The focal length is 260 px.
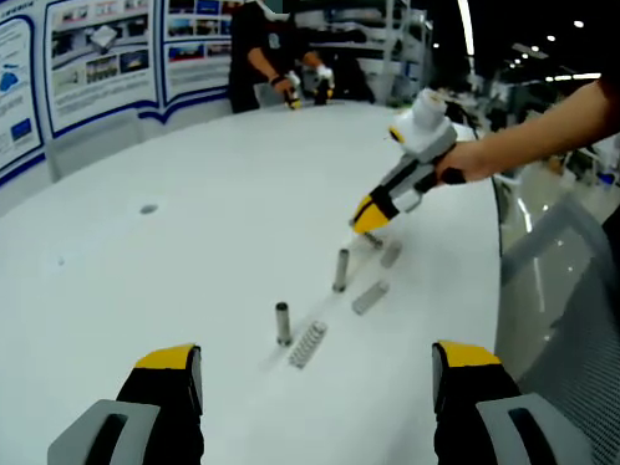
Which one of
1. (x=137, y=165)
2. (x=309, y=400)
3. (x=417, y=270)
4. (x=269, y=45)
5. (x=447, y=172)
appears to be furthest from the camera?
(x=269, y=45)

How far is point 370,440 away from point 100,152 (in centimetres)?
112.2

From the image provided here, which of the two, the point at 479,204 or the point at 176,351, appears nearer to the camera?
the point at 176,351

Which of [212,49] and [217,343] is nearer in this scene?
[217,343]

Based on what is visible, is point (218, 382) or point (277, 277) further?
point (277, 277)

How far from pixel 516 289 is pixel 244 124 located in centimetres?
105.4

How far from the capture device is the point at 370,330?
0.874 ft

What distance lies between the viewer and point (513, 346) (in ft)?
0.803

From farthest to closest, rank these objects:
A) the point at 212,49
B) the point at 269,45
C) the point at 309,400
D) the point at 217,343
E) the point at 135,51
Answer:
the point at 212,49 → the point at 135,51 → the point at 269,45 → the point at 217,343 → the point at 309,400

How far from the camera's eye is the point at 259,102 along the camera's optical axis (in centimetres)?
137.2

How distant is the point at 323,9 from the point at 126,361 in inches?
135.49

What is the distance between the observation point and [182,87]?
1.898 metres

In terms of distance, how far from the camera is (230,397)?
0.200m

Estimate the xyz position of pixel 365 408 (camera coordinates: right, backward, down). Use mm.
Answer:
(49, -195, 158)

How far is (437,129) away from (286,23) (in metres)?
1.491

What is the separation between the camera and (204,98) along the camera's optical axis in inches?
84.96

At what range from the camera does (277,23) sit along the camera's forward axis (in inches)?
45.83

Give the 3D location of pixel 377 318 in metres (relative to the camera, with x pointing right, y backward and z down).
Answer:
(0.076, -0.279, 0.098)

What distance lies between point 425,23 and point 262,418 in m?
3.808

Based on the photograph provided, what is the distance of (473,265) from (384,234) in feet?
0.505

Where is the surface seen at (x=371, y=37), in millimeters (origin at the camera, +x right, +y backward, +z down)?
(578, -1939, -1824)

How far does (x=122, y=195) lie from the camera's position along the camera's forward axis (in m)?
0.499

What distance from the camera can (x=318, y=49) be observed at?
2.206m
